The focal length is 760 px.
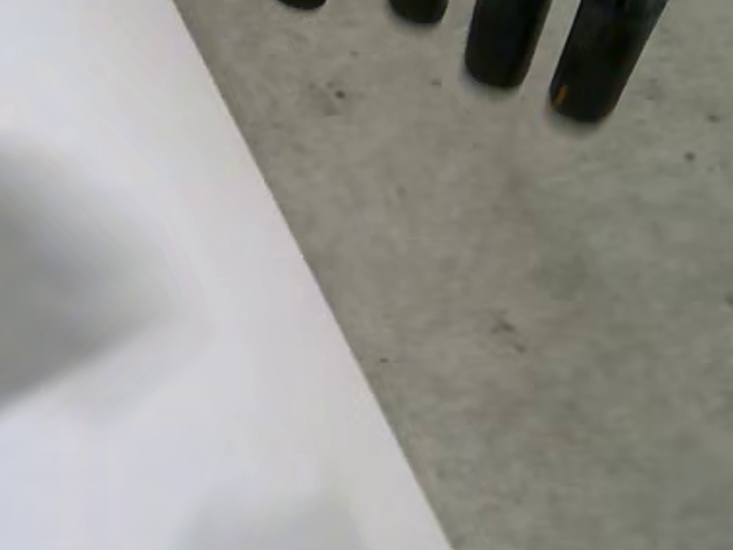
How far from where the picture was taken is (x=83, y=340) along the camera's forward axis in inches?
9.50

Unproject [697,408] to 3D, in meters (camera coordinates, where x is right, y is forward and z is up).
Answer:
(0.223, 0.544, -0.090)

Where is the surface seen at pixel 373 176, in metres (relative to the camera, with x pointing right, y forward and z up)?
(0.004, 0.547, 0.070)

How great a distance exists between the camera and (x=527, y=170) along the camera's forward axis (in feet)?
1.748

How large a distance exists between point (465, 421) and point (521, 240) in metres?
0.138

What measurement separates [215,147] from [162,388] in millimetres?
234

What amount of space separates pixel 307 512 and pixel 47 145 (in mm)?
198

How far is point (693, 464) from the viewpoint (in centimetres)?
55.1

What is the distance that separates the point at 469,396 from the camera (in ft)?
1.852

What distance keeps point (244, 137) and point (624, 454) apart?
1.157ft

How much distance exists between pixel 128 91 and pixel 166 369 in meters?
0.164

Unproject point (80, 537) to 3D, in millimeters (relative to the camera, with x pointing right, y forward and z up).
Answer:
(-78, 200, -72)

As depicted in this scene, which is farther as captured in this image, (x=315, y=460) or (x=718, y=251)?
(x=718, y=251)

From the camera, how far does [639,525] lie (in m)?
0.563

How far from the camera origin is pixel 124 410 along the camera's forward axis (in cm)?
24.7

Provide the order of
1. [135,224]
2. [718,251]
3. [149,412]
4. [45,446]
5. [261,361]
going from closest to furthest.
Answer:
1. [45,446]
2. [149,412]
3. [135,224]
4. [261,361]
5. [718,251]

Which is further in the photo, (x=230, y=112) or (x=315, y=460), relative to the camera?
(x=230, y=112)

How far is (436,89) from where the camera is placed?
0.531 metres

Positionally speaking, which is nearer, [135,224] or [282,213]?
[135,224]

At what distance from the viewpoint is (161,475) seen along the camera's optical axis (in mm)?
250

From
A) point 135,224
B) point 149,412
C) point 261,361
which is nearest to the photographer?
point 149,412

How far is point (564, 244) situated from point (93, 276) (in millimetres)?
359

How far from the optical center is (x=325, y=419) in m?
0.435
